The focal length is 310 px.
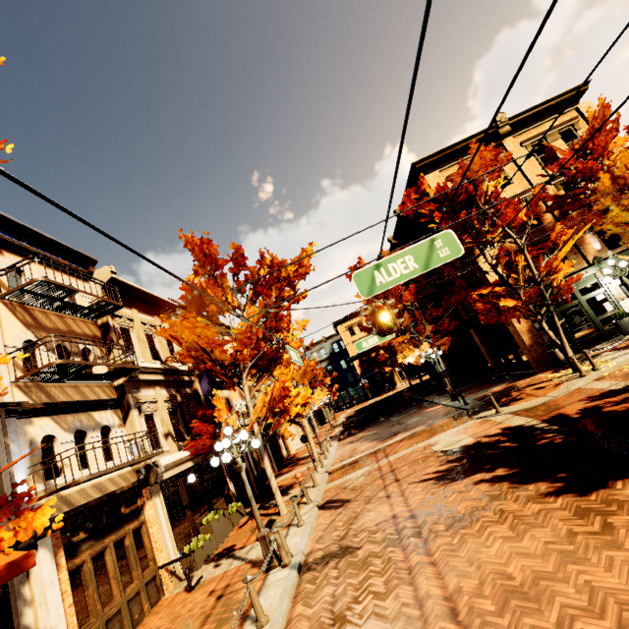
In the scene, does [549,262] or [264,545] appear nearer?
[264,545]

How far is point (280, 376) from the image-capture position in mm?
11984

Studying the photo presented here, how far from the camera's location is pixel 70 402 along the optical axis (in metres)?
9.22

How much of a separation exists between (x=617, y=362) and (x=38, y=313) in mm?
20646

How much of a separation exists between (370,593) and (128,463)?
697 cm

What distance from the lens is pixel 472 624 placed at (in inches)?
166

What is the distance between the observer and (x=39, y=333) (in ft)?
31.2

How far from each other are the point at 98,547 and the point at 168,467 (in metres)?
3.42

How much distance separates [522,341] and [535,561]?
14.7 meters

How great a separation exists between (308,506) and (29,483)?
840cm

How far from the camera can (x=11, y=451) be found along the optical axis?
286 inches

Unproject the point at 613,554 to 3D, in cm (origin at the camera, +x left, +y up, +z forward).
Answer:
(-409, -328, 430)

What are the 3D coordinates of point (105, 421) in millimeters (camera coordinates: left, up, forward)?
(6890, -3518, 10375)

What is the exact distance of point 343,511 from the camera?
1012 cm

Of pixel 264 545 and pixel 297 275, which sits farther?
pixel 297 275

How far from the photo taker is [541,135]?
63.0 feet

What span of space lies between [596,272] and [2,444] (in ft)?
82.2

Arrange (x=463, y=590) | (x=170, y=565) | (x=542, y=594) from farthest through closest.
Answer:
(x=170, y=565), (x=463, y=590), (x=542, y=594)

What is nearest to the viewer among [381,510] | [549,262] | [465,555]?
[465,555]

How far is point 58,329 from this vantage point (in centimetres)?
1021

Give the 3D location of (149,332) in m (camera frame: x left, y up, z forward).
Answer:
(7.77, -0.86, 14.85)

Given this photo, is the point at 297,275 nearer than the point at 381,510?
No

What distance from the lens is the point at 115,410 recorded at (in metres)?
11.0
